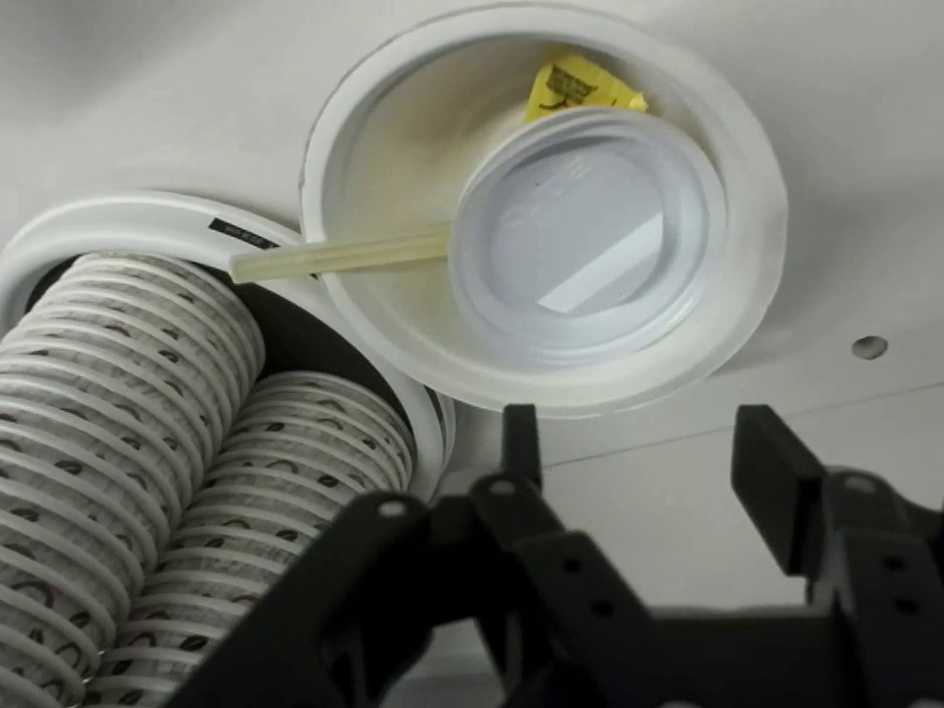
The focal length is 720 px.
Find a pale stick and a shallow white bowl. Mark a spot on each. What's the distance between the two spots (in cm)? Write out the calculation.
Pale stick: pixel (337, 256), depth ≈ 24.2 cm
Shallow white bowl: pixel (395, 147), depth ≈ 24.9 cm
Gap across the image ≈ 4.3 cm
Depth gap = 24.9 - 24.2 = 0.7 cm
Straight-line distance = √(gap across the image² + depth gap²) = √(4.3² + 0.7²) = 4.4 cm
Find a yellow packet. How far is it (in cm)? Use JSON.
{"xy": [575, 88], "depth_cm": 23.2}
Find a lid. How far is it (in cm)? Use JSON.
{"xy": [588, 237], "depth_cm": 27.2}
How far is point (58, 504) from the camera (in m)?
0.22
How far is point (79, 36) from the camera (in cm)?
26.1
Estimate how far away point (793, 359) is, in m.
0.32
